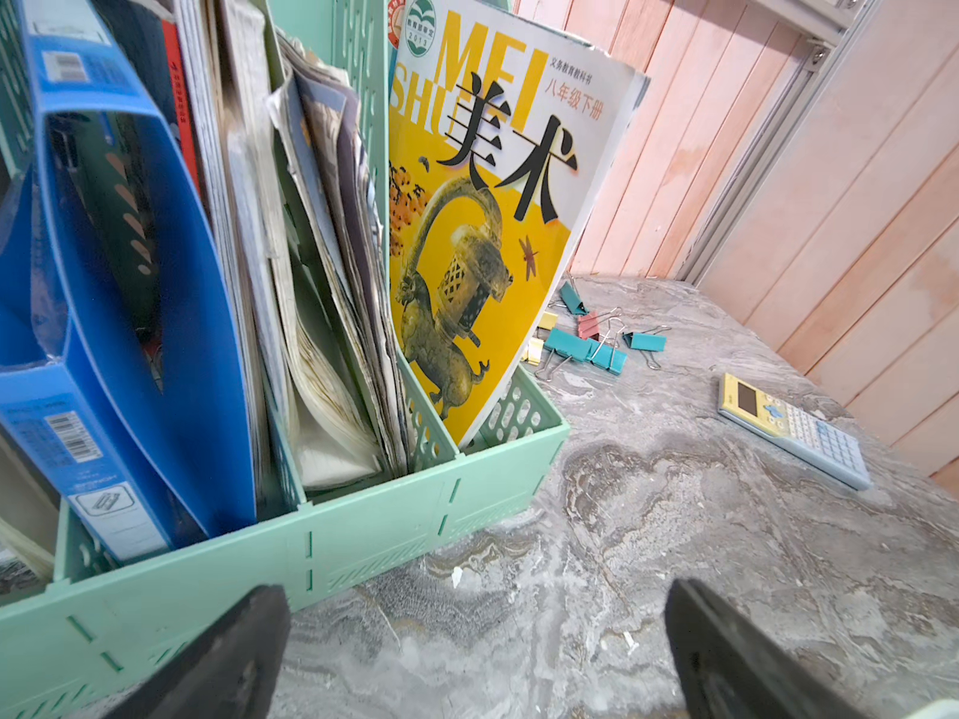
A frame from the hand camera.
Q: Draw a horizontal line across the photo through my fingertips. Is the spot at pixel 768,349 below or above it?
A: above
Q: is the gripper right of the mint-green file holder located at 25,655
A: yes
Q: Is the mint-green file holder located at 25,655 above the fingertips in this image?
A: no
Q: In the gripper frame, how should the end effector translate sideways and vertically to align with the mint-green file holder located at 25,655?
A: 158 mm left, then 59 mm down
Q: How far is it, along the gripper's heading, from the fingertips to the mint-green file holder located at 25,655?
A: 21 mm
